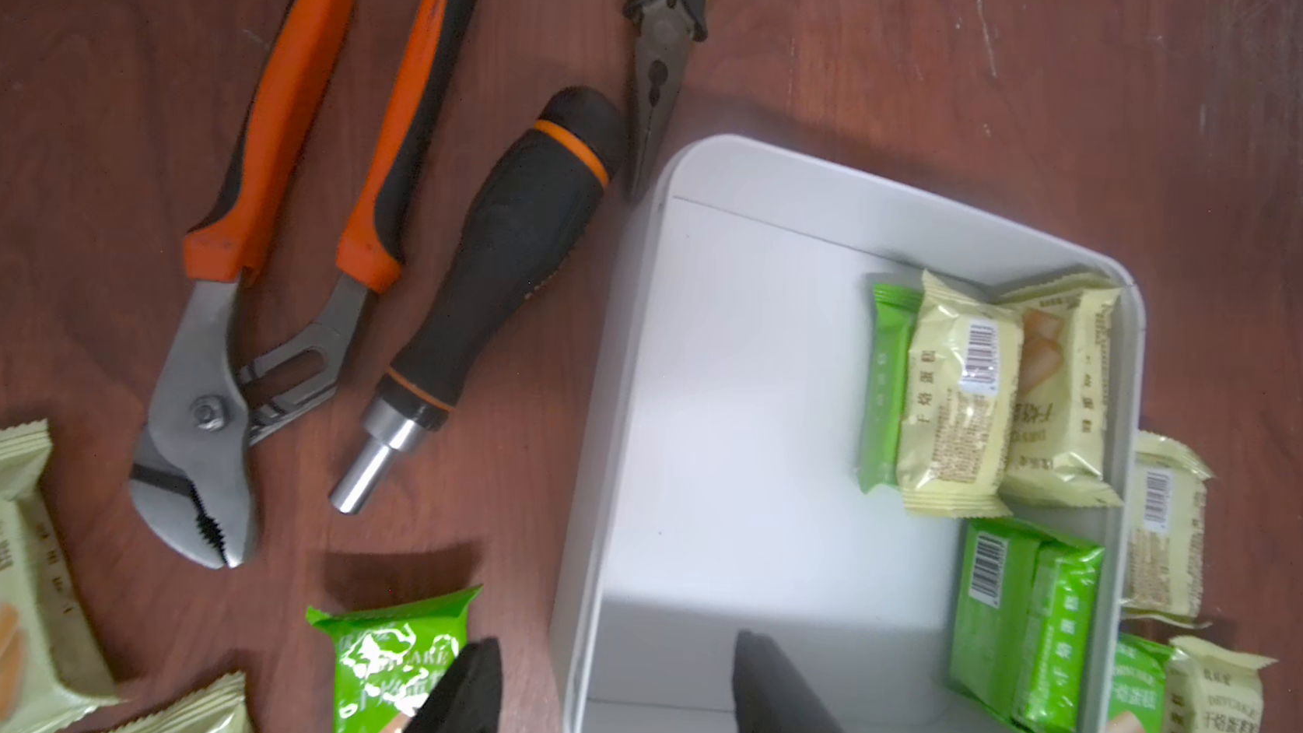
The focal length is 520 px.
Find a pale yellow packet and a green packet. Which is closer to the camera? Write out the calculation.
Pale yellow packet: at (968, 334), depth ≈ 19.8 cm
Green packet: at (894, 299), depth ≈ 21.9 cm
Depths: 19.8 < 21.9
Closer to the camera: pale yellow packet
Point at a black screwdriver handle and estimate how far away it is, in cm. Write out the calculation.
Pixel: (537, 201)
Edges: (408, 416), (601, 94)
Apparent size = √((601 − 408)² + (416 − 94)²) = 375 px
True size ≈ 11.8 cm
Distance = focal length × true size / apparent size = 520 × 11.8 / 375 = 16.4 cm
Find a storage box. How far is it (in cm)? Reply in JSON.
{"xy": [729, 532], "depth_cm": 21.1}
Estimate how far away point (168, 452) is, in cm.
16.2
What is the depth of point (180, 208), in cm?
17.5
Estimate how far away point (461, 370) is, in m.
0.174
